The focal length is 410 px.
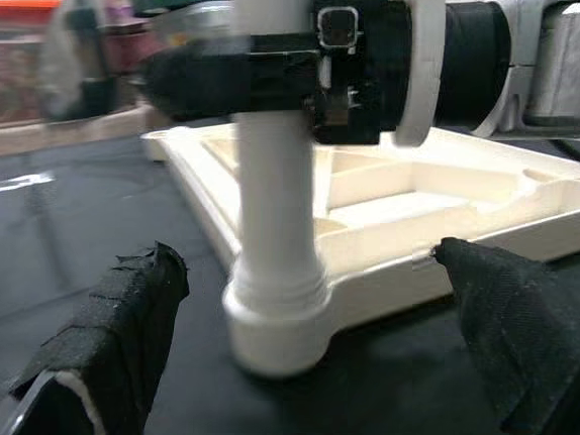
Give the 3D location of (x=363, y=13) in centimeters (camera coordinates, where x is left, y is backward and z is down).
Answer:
(-2.3, -13.2, -6.6)

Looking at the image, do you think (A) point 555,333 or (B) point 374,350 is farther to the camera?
(B) point 374,350

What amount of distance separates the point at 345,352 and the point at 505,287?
0.164 m

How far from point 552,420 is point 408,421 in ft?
0.465

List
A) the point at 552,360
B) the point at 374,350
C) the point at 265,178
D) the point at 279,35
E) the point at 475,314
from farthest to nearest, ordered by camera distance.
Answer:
the point at 374,350
the point at 265,178
the point at 279,35
the point at 475,314
the point at 552,360

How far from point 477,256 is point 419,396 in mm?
138

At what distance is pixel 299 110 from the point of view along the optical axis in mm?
143

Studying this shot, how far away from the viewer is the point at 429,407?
0.639 ft

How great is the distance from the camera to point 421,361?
0.220m

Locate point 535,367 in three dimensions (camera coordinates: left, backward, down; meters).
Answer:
(-0.040, -0.067, 0.025)

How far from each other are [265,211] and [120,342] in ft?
0.360

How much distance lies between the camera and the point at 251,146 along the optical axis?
15.7cm

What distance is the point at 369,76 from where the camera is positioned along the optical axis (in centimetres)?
13.6

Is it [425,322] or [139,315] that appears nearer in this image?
[139,315]

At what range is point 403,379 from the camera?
210 millimetres

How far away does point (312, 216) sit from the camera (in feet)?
0.603

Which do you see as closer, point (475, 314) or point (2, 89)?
point (475, 314)

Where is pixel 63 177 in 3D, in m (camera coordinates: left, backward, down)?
(0.314, -0.563, -0.056)

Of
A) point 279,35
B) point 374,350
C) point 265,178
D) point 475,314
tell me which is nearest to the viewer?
point 475,314

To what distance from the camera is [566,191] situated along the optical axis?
0.971 feet

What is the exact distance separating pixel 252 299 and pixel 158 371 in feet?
0.367

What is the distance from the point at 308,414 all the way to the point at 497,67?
0.169 m

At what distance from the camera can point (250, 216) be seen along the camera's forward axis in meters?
0.178
